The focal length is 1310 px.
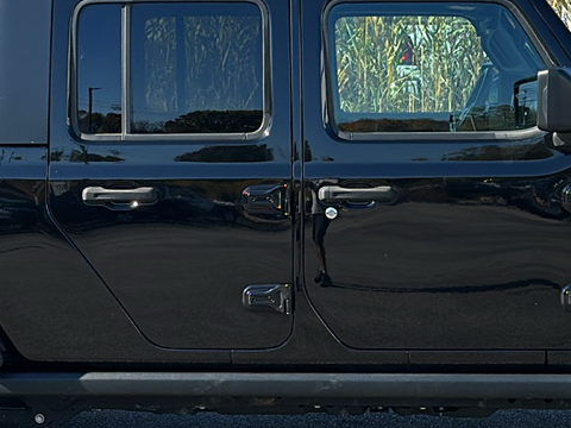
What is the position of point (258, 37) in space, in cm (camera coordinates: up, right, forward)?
(57, -9, 420)

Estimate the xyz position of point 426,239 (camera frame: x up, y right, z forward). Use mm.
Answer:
(-79, 440, 4115)

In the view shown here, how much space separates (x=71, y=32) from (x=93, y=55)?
0.10 m

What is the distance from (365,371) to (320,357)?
0.16m

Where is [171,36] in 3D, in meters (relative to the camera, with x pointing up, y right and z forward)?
(0.58, -0.37, 4.22)

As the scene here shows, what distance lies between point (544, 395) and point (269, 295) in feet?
3.01

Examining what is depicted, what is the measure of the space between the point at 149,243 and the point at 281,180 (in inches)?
18.2

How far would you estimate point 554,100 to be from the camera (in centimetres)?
389

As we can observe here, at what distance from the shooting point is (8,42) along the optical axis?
4219 mm

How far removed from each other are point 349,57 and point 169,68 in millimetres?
580

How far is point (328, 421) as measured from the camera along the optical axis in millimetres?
5654

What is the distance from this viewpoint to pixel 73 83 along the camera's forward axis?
4.20 m

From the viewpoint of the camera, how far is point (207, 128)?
418 centimetres

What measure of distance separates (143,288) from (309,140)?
708mm

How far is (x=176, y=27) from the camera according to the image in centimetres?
422

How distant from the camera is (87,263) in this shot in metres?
4.15

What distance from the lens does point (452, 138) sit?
13.6 feet

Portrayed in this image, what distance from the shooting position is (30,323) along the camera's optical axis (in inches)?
165
